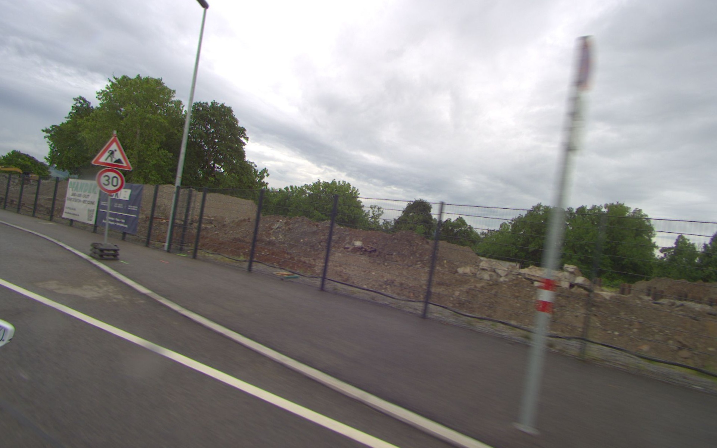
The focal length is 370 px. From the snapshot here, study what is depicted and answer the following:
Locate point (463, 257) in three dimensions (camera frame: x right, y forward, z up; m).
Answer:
(7.52, 26.73, -1.62)

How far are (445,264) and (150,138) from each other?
5450 centimetres

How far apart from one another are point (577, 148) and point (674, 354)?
12.3 meters

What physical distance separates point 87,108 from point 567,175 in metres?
83.8

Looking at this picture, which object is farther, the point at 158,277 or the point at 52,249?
the point at 52,249

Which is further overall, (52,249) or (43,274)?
(52,249)

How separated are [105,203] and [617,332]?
764 inches

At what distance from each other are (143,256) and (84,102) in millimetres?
73913

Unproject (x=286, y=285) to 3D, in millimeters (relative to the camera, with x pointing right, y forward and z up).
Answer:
(-1629, 8223, -1113)

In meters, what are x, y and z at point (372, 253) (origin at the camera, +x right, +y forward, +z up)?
(0.81, 23.97, -1.20)

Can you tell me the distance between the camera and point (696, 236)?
4685 millimetres

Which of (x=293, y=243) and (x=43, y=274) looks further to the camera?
(x=293, y=243)

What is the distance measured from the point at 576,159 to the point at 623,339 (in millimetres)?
12144

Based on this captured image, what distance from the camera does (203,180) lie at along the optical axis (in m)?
67.2

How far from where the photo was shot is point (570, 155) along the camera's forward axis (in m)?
3.09

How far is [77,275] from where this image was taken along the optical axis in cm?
684

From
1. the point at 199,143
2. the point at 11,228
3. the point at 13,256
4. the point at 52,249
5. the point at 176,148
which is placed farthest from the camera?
the point at 176,148

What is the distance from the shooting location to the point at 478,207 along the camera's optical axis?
635 centimetres

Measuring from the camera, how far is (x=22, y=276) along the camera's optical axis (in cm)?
630

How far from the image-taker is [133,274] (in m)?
7.29

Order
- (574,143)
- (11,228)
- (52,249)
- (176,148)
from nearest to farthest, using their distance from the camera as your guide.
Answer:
(574,143) < (52,249) < (11,228) < (176,148)

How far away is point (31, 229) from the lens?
1333 centimetres

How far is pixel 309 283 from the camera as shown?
354 inches
